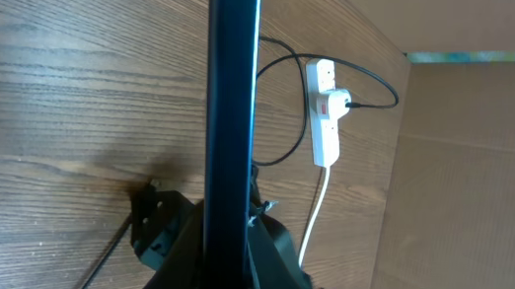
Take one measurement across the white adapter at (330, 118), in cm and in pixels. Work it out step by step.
Real span ≈ 20.1 cm
Edges: (326, 59), (334, 161)
Span in pixels = sqrt((334 - 326)^2 + (161 - 59)^2) = 102 px
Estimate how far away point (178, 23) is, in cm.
39.3
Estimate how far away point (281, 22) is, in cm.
52.1
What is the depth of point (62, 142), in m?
0.32
